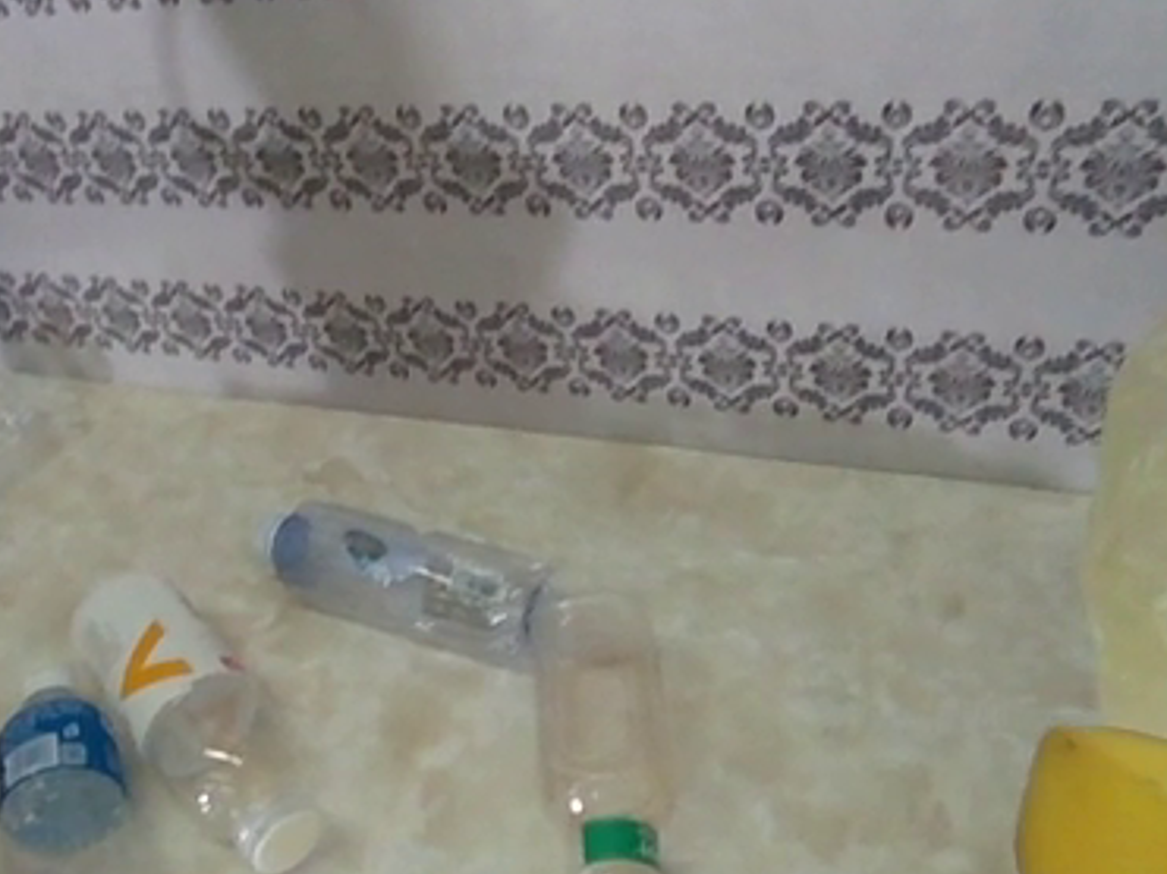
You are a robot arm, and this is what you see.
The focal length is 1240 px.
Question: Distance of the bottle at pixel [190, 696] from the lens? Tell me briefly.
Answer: From the lens, the bottle at pixel [190, 696] is about 61.6 cm away.

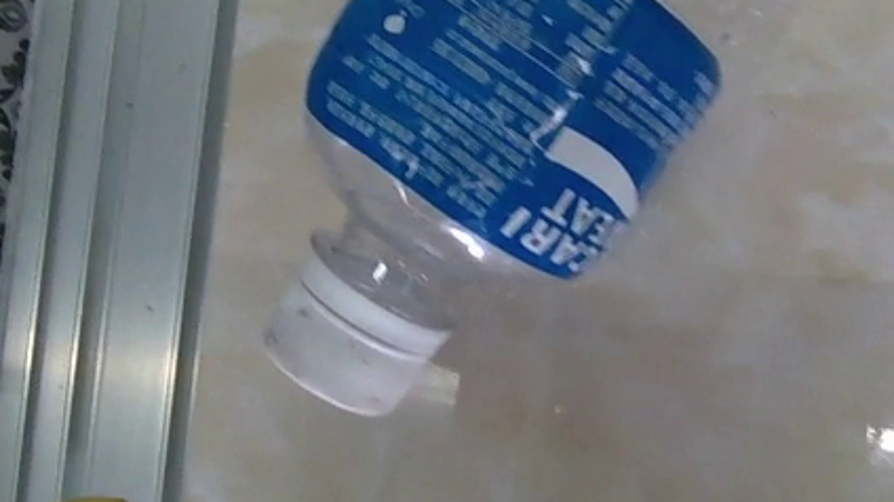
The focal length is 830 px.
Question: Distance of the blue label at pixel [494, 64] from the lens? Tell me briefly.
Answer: From the lens, the blue label at pixel [494, 64] is about 12.7 cm away.

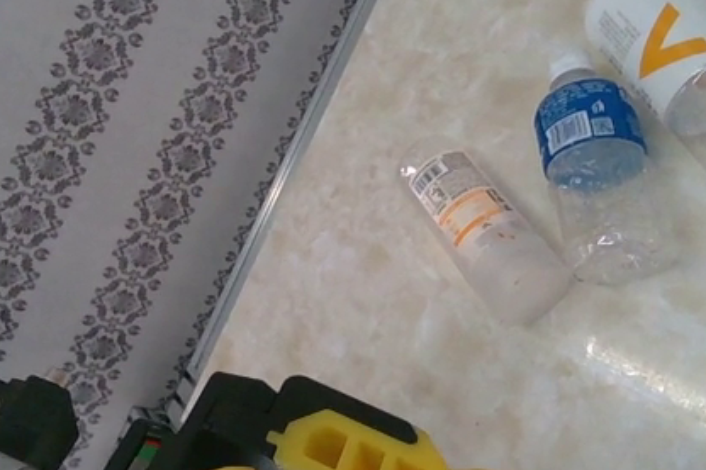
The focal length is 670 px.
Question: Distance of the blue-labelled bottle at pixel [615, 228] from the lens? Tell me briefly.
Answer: From the lens, the blue-labelled bottle at pixel [615, 228] is about 44.2 cm away.

